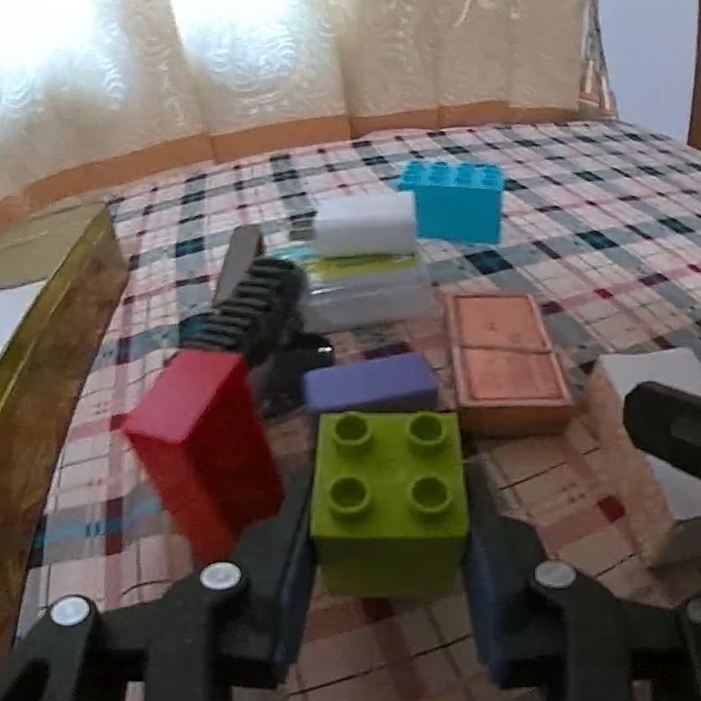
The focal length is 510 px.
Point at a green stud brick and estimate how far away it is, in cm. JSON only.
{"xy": [390, 489], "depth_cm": 9.8}
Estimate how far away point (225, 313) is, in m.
0.180
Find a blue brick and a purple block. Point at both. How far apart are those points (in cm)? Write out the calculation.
Blue brick: at (459, 197), depth ~ 28.8 cm
Purple block: at (390, 384), depth ~ 15.2 cm
Difference in the image plane ~ 10.9 cm
Depth difference = 28.8 - 15.2 = 13.6 cm
Distance = sqrt(difference in the image plane**2 + depth difference**2) = sqrt(10.9**2 + 13.6**2) = 17.4 cm
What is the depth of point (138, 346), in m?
0.237
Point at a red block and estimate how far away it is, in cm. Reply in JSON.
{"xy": [196, 429], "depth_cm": 10.8}
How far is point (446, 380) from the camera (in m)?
0.207
